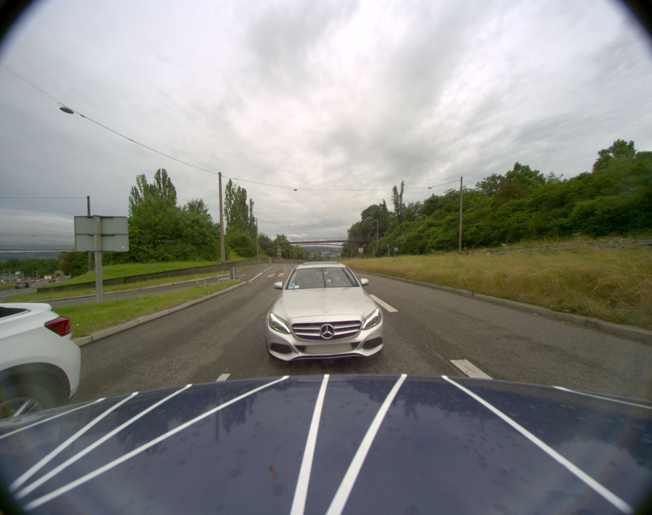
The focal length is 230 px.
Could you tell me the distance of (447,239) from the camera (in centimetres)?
3734

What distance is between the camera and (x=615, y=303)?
16.4ft

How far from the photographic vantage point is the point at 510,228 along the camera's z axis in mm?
26779

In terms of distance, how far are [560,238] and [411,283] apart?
19821mm

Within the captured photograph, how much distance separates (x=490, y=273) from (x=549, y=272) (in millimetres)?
2385

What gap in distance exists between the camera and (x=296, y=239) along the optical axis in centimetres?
7937

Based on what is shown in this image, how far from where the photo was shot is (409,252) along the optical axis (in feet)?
164

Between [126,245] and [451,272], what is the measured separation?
14.5 m

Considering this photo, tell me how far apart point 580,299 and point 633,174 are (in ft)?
90.7

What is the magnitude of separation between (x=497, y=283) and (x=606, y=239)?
19.9 m

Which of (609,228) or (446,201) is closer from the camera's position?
(609,228)

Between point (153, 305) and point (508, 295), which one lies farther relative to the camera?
point (153, 305)

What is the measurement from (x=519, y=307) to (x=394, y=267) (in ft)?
33.2

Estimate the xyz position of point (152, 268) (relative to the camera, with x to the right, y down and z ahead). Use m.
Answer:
(-16.53, 0.78, 21.66)

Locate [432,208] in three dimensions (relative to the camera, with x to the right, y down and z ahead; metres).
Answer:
(31.75, -15.48, 69.35)

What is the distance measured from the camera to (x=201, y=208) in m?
35.1

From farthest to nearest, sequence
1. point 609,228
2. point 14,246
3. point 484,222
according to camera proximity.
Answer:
1. point 14,246
2. point 484,222
3. point 609,228

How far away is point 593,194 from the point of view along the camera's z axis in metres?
21.6

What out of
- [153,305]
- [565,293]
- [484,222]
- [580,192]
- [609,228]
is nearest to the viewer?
[565,293]

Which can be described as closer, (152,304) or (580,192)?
(152,304)

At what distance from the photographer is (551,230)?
74.4 feet

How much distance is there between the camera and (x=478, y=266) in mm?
9933

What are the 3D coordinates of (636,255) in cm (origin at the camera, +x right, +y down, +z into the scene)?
(825, -13, 611)
